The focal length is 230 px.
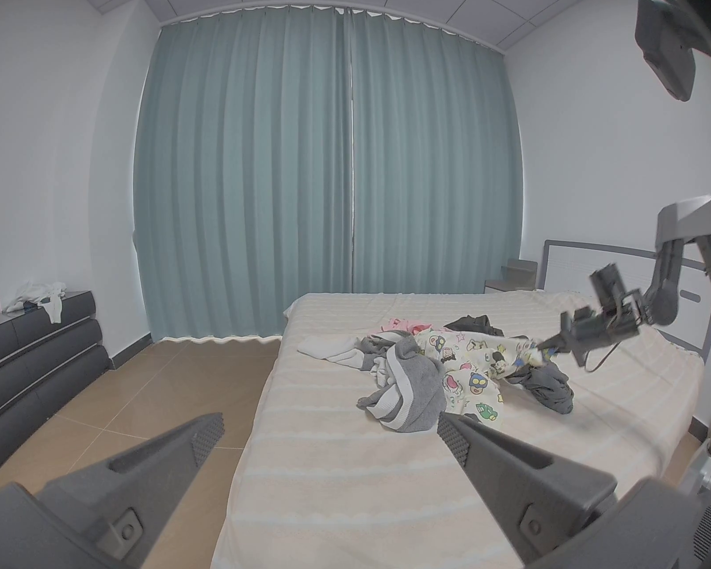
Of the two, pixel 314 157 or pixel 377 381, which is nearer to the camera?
pixel 377 381

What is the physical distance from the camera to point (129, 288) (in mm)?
1203

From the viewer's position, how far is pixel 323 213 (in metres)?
1.57

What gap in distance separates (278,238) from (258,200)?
308 millimetres

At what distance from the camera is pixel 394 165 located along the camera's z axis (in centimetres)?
162.3

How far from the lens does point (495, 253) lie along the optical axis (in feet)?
6.50

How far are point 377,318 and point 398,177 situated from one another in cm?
117.9

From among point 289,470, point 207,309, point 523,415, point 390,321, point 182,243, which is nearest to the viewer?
point 289,470

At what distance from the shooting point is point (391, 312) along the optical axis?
3.521 ft

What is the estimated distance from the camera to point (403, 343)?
531 millimetres

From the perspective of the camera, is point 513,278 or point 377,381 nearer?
point 377,381

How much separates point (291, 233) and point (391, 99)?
4.275 feet

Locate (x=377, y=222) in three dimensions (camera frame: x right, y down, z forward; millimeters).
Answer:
(163, -452, 1665)

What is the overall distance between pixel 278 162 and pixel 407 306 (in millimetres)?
1286

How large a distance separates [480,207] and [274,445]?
2.17 meters

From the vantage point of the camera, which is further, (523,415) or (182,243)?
(182,243)

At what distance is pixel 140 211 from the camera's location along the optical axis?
49.22 inches

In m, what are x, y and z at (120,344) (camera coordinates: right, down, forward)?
(-1.641, 0.392, 1.075)

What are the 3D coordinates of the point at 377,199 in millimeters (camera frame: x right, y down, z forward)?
(169, -618, 1637)

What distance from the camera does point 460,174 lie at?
1745 mm

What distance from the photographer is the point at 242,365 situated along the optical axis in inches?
51.12

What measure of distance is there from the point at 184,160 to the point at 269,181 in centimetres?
67.9

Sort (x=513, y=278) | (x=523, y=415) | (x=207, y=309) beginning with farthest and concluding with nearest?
(x=513, y=278) > (x=207, y=309) > (x=523, y=415)
